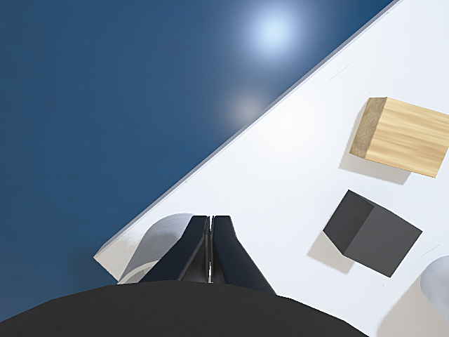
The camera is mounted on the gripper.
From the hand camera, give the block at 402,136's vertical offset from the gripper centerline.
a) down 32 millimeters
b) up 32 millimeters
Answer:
b
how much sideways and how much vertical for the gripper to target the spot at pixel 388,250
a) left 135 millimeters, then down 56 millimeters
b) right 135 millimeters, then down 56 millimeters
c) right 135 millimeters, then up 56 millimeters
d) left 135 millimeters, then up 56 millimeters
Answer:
b
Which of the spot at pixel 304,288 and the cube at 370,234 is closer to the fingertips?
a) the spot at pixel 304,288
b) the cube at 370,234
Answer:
b
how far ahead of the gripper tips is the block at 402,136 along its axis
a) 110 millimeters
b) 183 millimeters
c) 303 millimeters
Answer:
a
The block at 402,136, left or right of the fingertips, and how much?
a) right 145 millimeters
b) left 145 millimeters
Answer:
a
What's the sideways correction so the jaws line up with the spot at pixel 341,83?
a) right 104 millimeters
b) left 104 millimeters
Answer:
a
